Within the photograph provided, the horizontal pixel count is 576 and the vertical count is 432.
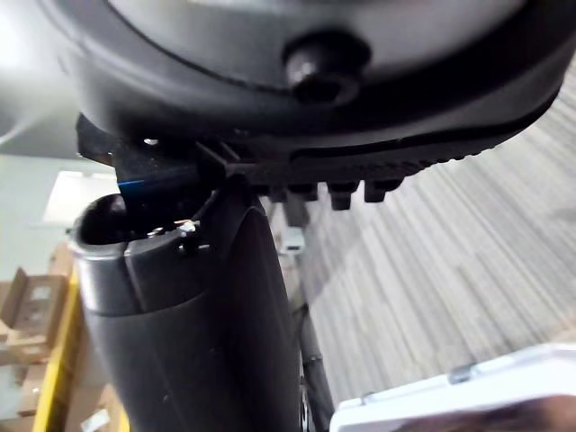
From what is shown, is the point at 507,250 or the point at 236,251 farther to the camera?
the point at 507,250

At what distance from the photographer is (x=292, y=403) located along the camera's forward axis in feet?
0.26

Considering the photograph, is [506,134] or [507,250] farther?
[507,250]

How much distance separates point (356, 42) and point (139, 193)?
55 millimetres

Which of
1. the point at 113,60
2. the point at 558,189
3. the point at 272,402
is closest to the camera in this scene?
the point at 113,60

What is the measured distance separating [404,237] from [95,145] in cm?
88.6

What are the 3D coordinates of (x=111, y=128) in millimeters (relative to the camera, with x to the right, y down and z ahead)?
(-42, -21, 62)

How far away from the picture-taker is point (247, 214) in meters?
0.07

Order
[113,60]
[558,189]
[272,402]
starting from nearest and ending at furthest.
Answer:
[113,60] → [272,402] → [558,189]

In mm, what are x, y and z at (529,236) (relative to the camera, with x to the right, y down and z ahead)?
(509, 35, 582)

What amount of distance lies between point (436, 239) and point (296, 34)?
2.729 ft

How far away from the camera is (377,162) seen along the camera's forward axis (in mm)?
73

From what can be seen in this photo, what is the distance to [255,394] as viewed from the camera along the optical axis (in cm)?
6.8

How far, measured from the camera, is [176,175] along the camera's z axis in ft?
0.20

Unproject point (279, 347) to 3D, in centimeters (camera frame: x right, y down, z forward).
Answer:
(-0.4, 3.6, 7.6)

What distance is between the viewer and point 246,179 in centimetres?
7.5

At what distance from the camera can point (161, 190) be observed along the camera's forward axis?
0.06 meters

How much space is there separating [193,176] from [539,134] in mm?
742

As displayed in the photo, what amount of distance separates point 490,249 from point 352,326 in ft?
1.99

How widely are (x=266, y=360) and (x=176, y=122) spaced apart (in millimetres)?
61

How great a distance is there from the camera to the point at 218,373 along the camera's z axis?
63 millimetres

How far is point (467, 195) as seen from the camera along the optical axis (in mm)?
693

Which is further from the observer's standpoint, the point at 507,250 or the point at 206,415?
the point at 507,250
